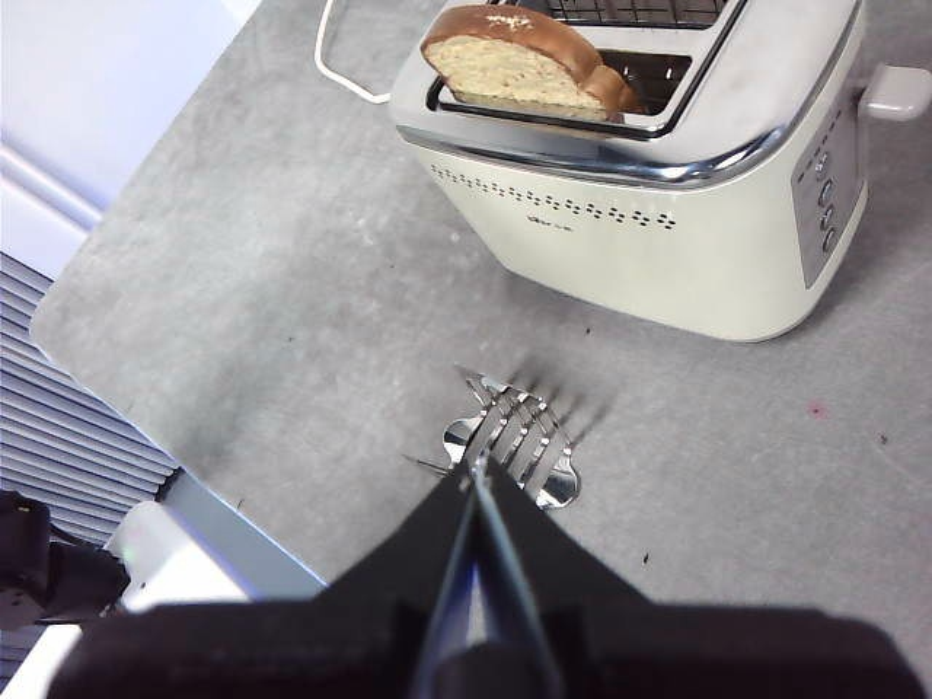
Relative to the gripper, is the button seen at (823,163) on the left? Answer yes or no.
no
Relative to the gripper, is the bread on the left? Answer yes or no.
no
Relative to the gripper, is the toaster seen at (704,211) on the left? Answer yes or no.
no
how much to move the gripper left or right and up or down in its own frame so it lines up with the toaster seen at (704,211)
10.3 cm to the right / 2.1 cm up
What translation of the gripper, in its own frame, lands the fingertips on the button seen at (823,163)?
16.4 cm to the right / 4.0 cm up / 22.0 cm forward
